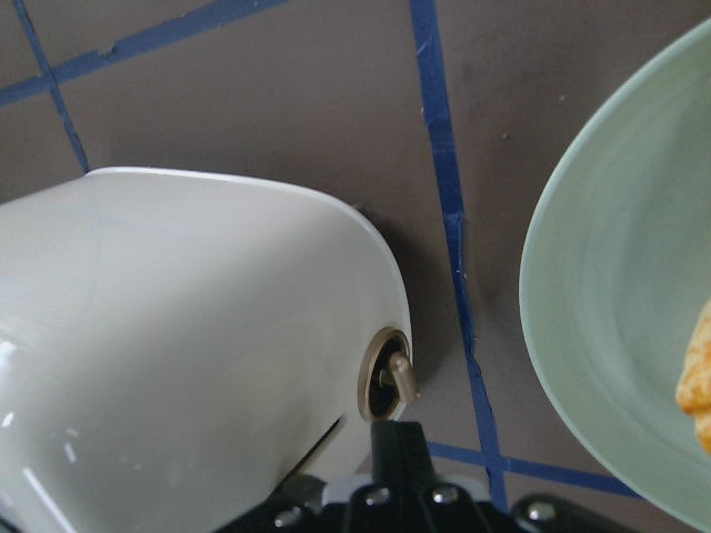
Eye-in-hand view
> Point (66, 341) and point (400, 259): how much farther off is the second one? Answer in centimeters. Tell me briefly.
10.6 centimetres farther.
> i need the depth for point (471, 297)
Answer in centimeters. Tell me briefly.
Somewhere near 23.2 centimetres.
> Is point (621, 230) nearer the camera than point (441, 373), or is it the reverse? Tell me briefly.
Point (621, 230) is nearer the lens.
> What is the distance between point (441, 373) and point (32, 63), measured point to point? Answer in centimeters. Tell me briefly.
It's about 30.6 centimetres.
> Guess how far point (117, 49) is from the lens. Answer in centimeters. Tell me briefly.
Depth: 27.5 centimetres.
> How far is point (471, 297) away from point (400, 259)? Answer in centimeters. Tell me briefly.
Best guess: 3.7 centimetres.
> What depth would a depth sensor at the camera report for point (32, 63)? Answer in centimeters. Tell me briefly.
It's 31.5 centimetres away.
